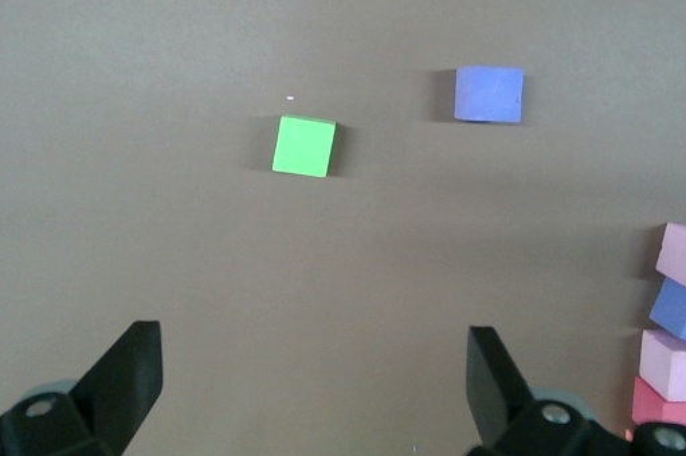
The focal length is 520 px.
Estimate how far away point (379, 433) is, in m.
0.671
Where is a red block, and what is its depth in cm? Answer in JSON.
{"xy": [653, 408], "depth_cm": 63.6}
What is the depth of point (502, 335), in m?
0.658
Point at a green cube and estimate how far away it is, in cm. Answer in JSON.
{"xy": [304, 149], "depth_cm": 56.9}
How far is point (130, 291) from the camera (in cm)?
64.6
